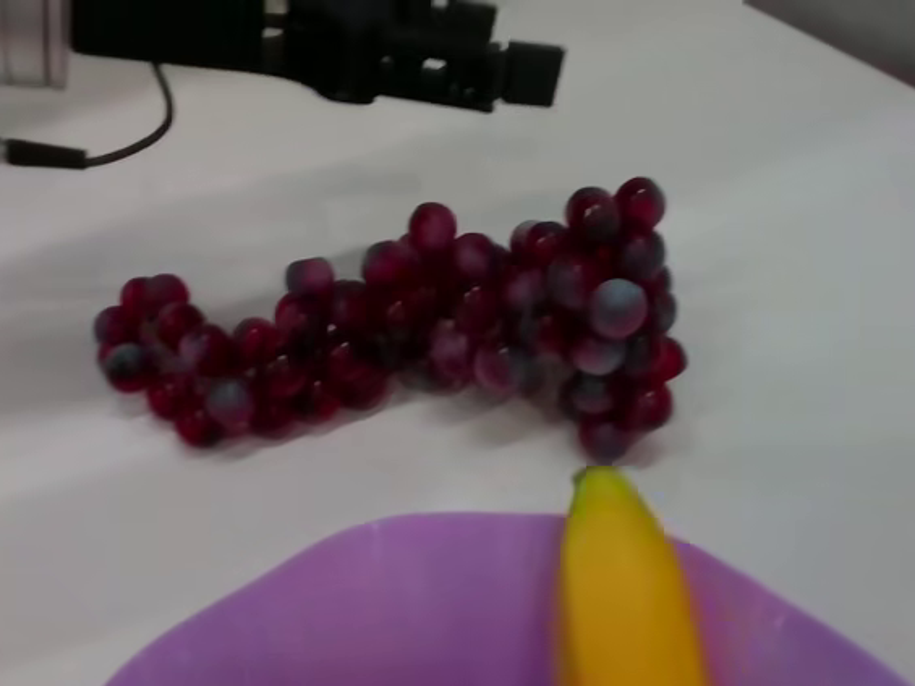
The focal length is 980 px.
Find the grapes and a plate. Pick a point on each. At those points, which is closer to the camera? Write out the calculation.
Grapes: pixel (400, 332), depth ≈ 37.2 cm
Plate: pixel (319, 649), depth ≈ 26.6 cm
Compare the depths: 26.6 < 37.2
Closer to the camera: plate
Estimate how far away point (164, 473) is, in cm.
35.8
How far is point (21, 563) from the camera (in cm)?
32.8
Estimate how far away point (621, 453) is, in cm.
35.4
